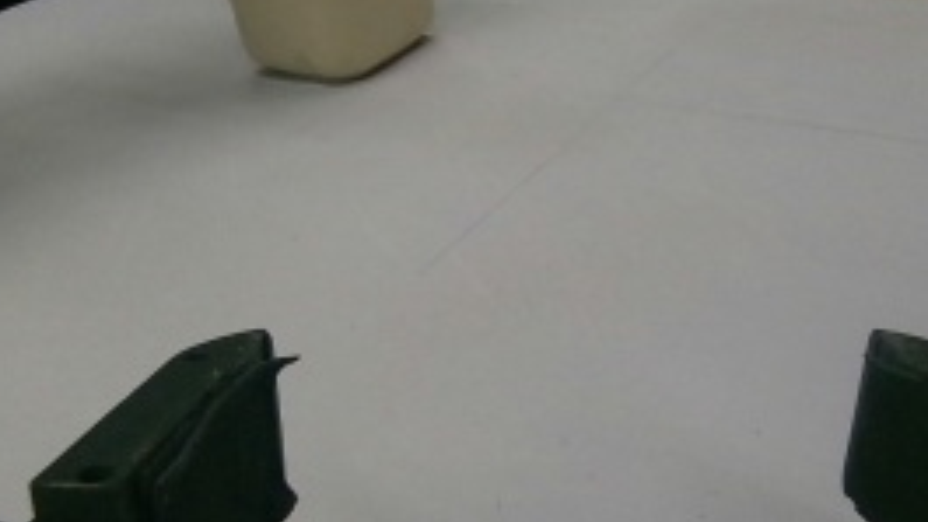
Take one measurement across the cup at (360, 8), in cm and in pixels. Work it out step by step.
Real span ≈ 9.5 cm
Endpoints: (232, 8), (432, 8)
Span in pixels = 432 − 232 = 200 px
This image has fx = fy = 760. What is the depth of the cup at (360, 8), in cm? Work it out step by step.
Distance = focal length × real span / span in pixels = 760 × 9.5 / 200 = 36.1 cm
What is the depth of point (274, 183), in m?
0.298
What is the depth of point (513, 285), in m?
0.230
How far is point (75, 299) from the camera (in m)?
0.256
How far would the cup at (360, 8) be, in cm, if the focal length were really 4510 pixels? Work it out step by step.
Distance = focal length × real span / span in pixels = 4510 × 9.5 / 200 = 214.2 cm
